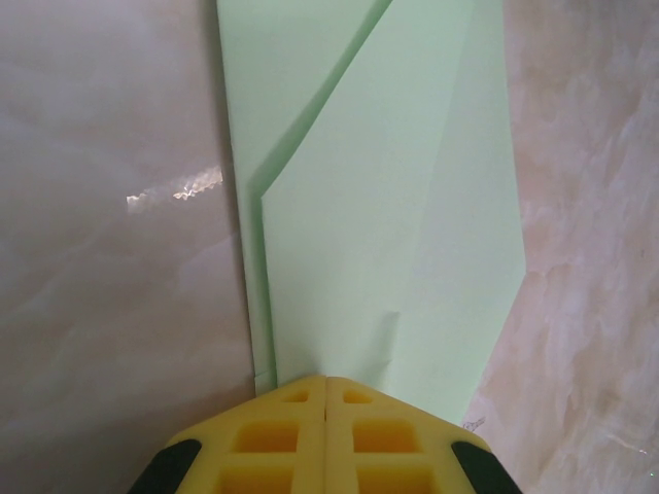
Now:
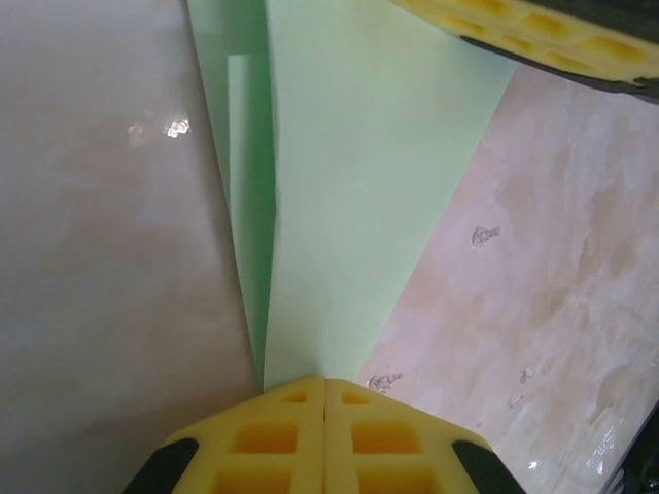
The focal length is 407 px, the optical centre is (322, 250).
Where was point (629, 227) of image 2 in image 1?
[611, 372]
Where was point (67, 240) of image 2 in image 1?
out of view
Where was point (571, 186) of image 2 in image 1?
[552, 357]
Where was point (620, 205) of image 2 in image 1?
[600, 356]
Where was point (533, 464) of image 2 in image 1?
out of view
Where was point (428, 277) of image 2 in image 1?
hidden
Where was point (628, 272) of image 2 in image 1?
[614, 410]
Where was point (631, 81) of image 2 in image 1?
moved
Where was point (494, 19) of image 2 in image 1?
moved
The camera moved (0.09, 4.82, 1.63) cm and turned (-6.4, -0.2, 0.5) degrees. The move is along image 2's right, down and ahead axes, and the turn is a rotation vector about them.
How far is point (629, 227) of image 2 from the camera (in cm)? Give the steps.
Match in image 1: (611, 372)
Lens distortion: small
With the camera's turn undone = (611, 372) rotated by (6.4, 0.2, -0.5) degrees = (606, 322)
Disparity in y = 322 − 227 = 95 px
Pixels from centre = 322 − 250 = 72 px
Depth = (focal length × move down − pixels from centre × move ahead) ÷ disparity = (407 × 4.82 − 72 × 1.63) ÷ 95 = (1961.74 − 117.36) ÷ 95 = 1844.38 ÷ 95 = 19.4 cm
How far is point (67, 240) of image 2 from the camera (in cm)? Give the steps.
Match in image 1: out of view, so can't triangulate
Depth ≈ 6.1 cm
